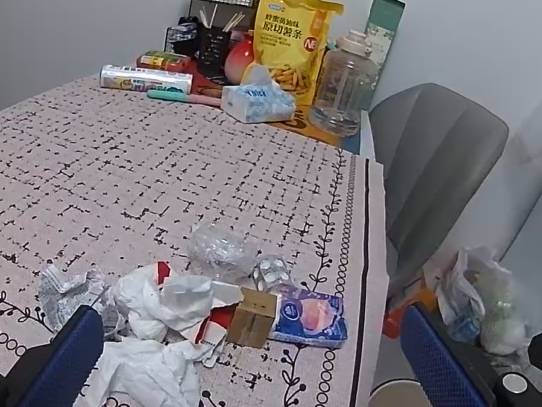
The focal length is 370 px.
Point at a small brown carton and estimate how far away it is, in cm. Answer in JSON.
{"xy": [251, 316], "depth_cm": 28.8}
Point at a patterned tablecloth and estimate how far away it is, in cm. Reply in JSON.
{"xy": [131, 179], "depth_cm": 48.2}
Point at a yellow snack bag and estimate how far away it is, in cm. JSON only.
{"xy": [293, 40], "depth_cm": 83.7}
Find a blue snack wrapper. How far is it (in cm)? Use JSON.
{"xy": [311, 315], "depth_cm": 33.2}
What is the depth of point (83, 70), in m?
1.375
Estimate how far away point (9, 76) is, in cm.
149.9
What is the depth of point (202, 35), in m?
1.016
